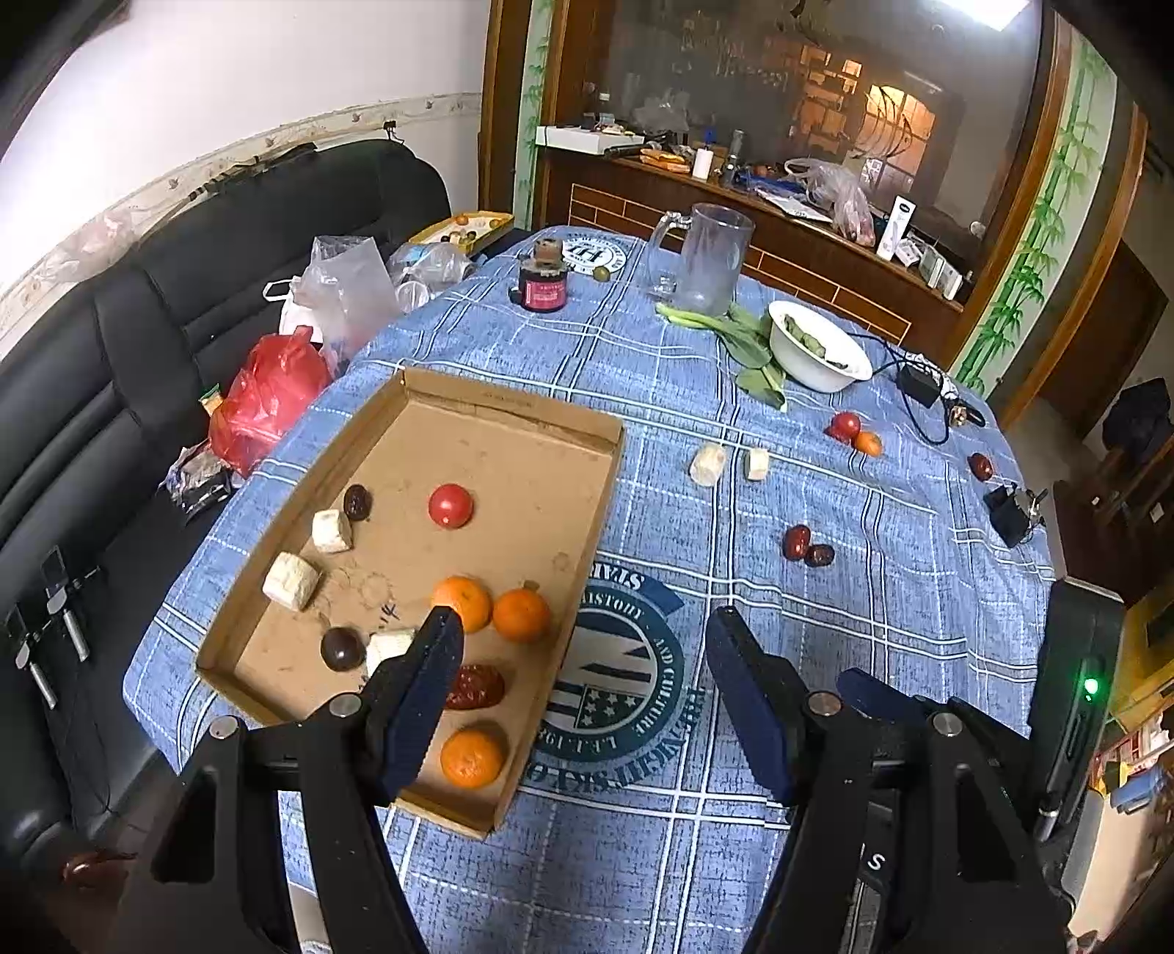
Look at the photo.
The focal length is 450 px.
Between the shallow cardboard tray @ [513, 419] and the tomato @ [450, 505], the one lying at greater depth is the shallow cardboard tray.
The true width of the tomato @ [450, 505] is 3.2 cm.
